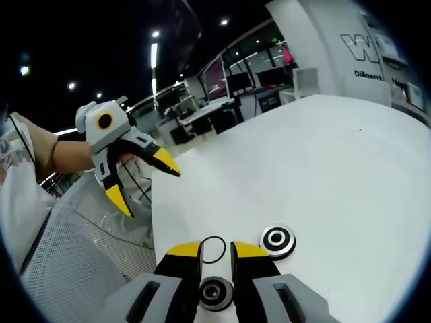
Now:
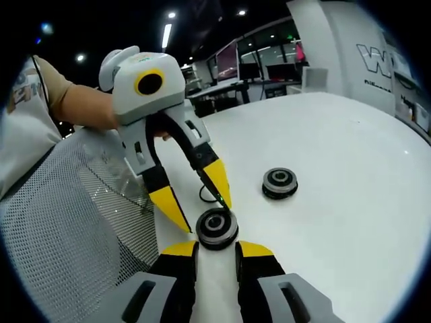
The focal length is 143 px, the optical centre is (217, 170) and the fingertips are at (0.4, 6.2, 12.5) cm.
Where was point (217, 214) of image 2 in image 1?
[214, 283]
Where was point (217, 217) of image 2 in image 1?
[213, 286]
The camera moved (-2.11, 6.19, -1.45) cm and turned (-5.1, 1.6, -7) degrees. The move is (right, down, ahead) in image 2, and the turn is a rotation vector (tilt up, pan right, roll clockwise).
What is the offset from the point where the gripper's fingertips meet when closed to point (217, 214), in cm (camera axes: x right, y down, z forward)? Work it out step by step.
Same point in image 1: (214, 283)
Lens distortion: too large to triangulate
Depth ≈ 13.8 cm
Right of the camera = (x - centre x) · depth / focal length = (217 - 217) · 13.8 / 143 = 0.0 cm
Down from the camera = (y - centre y) · depth / focal length = (214 - 170) · 13.8 / 143 = 4.2 cm
From the fingertips = (right, down, depth) - fingertips = (0.0, 4.2, 13.8) - (0.4, 6.2, 12.5) = (-0.4, -2.0, 1.3) cm
Between the fingers? no
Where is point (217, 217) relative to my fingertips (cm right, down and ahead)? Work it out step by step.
Same point in image 1: (213, 286)
Lens distortion: too large to triangulate
Depth ≈ 13.5 cm
Right of the camera = (x - centre x) · depth / focal length = (217 - 217) · 13.5 / 143 = 0.0 cm
Down from the camera = (y - centre y) · depth / focal length = (217 - 170) · 13.5 / 143 = 4.4 cm
From the fingertips = (right, down, depth) - fingertips = (0.0, 4.4, 13.5) - (0.4, 6.2, 12.5) = (-0.4, -1.8, 1.0) cm
Between the fingers? maybe
